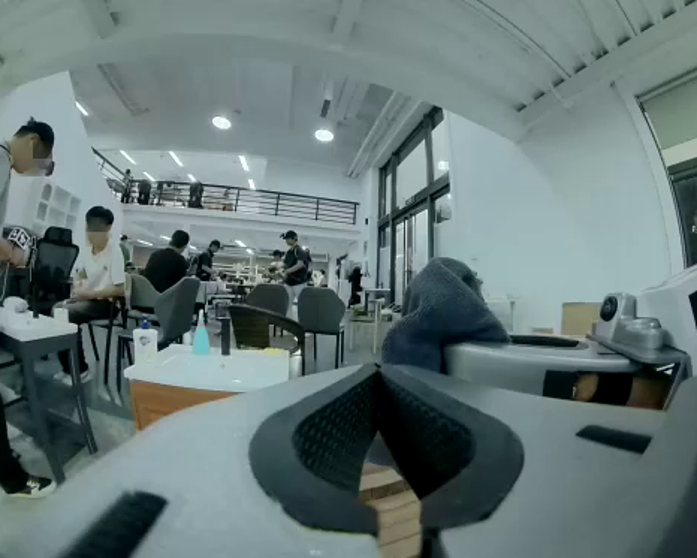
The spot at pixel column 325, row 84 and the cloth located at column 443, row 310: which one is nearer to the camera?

The cloth located at column 443, row 310.

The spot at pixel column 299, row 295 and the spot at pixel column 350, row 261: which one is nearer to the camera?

The spot at pixel column 299, row 295.

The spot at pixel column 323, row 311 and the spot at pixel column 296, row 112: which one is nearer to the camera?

The spot at pixel column 323, row 311.

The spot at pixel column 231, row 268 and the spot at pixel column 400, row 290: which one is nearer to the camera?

The spot at pixel column 400, row 290.

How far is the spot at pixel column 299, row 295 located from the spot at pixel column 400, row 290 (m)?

3.33 m.

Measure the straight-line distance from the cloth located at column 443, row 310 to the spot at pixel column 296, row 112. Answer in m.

6.22 m.

